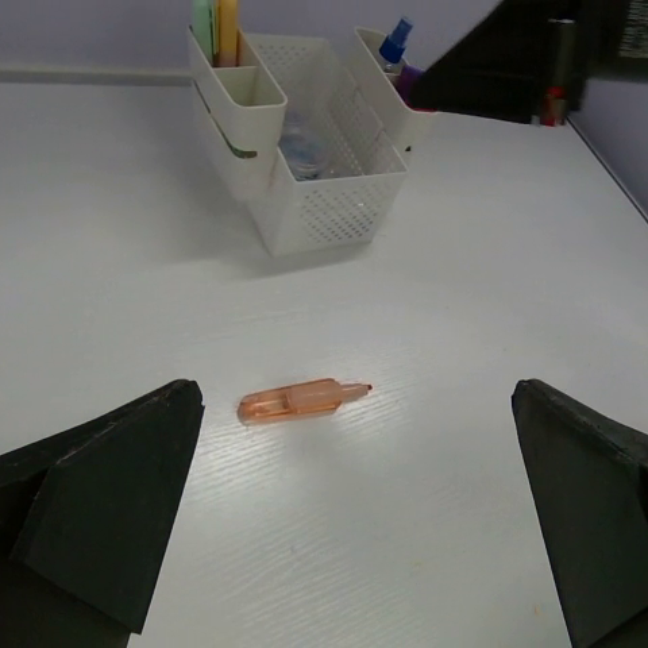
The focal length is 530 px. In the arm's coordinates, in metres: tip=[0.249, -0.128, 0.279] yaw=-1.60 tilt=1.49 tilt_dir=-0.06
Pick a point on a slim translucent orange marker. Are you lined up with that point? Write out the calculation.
Slim translucent orange marker: pixel (303, 401)
Going straight down, the gripper lands at: (236, 566)
Error right in the picture ≈ 0.034 m
Error up in the picture ≈ 0.124 m
Picture right, in the arm's axes = (cos(yaw), sin(yaw)) = (cos(-1.60), sin(-1.60)) = (-0.029, -1.000)
Picture up, in the arm's axes = (-sin(yaw), cos(yaw)) = (1.000, -0.029)
Move = error right × picture right + error up × picture up = 0.034 × (-0.029, -1.000) + 0.124 × (1.000, -0.029) = (0.123, -0.038) m
Goal = tip + move = (0.249, -0.128) + (0.123, -0.038) = (0.372, -0.166) m
Distance to move = √(0.123² + (-0.038)²) = 0.129 m
Lined up (within 0.02 m)? 0.129 ≥ 0.02, so no
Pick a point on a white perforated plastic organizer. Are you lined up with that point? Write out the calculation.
White perforated plastic organizer: pixel (326, 216)
Going straight down, the gripper lands at: (236, 566)
Error right in the picture ≈ 0.032 m
Error up in the picture ≈ 0.292 m
Picture right, in the arm's axes = (cos(yaw), sin(yaw)) = (cos(-1.60), sin(-1.60)) = (-0.029, -1.000)
Picture up, in the arm's axes = (-sin(yaw), cos(yaw)) = (1.000, -0.029)
Move = error right × picture right + error up × picture up = 0.032 × (-0.029, -1.000) + 0.292 × (1.000, -0.029) = (0.291, -0.040) m
Goal = tip + move = (0.249, -0.128) + (0.291, -0.040) = (0.540, -0.168) m
Distance to move = √(0.291² + (-0.040)²) = 0.294 m
Lined up (within 0.02 m)? 0.294 ≥ 0.02, so no
